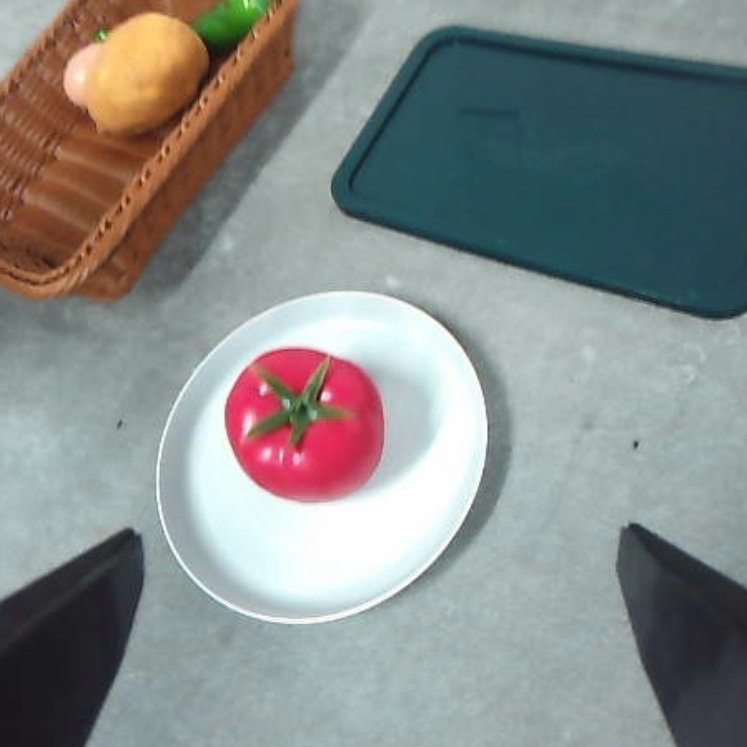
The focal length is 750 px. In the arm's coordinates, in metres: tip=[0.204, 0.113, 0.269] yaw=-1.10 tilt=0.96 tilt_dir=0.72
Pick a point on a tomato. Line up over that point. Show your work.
Tomato: pixel (305, 423)
Where the gripper would land: (564, 723)
Error right in the picture ~ -0.099 m
Error up in the picture ~ 0.125 m
Picture right, in the arm's axes = (cos(yaw), sin(yaw)) = (cos(-1.10), sin(-1.10)) = (0.454, -0.891)
Picture up, in the arm's axes = (-sin(yaw), cos(yaw)) = (0.891, 0.454)
Move = error right * picture right + error up * picture up = -0.099 * (0.454, -0.891) + 0.125 * (0.891, 0.454) = (0.066, 0.145) m
Goal = tip + move = (0.204, 0.113) + (0.066, 0.145) = (0.270, 0.258) m
Distance to move = sqrt(0.066**2 + 0.145**2) = 0.159 m
Already lined up (within 0.02 m)? 0.159 >= 0.02, so no
